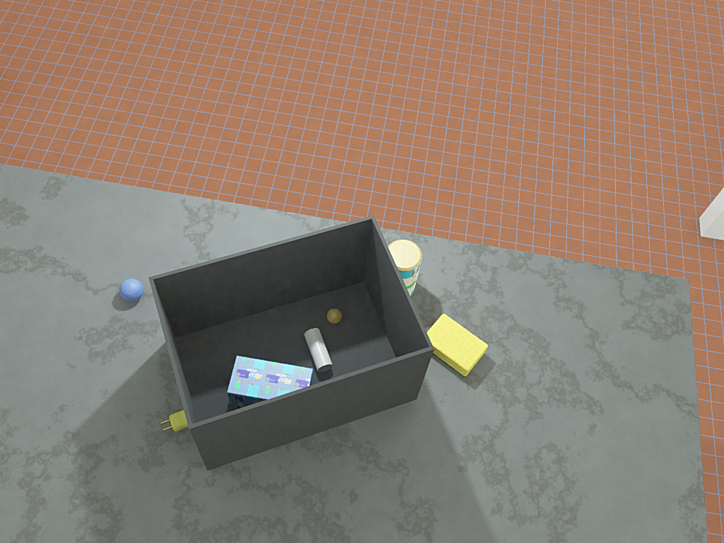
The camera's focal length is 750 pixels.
The z-distance from the camera to the sponge @ (x=455, y=345) is 1.3 meters.
A string stretched from the spot at (x=143, y=57) to the cylinder @ (x=318, y=350) would measure 1.8 meters.
The range from the camera to the ball @ (x=334, y=315) is 1.4 meters.
The distance from the camera to the cylinder @ (x=318, y=350) is 1.3 meters.
Given the plug @ (x=177, y=421) and the spot at (x=384, y=224), the farther one from the lens is the spot at (x=384, y=224).
